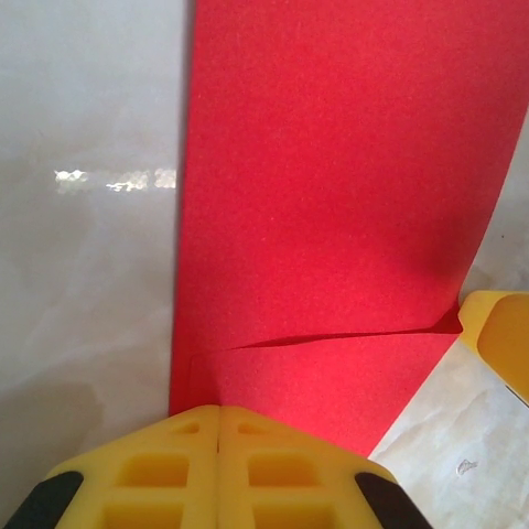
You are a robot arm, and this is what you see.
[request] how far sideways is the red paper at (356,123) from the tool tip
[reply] 3.0 centimeters right
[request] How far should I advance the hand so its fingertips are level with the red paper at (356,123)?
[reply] about 3.0 centimeters
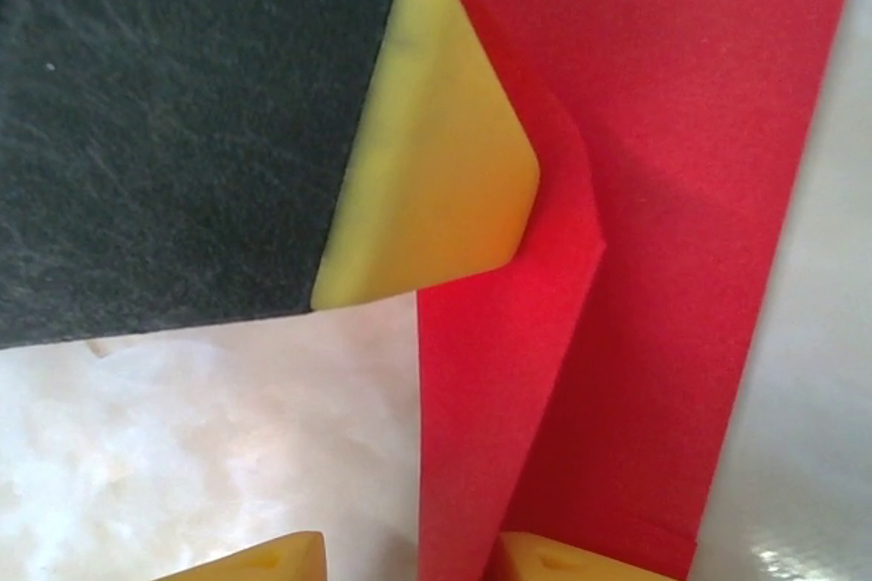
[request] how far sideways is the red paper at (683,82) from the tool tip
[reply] 4.5 centimeters right
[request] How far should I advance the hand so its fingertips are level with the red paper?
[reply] about 3.6 centimeters
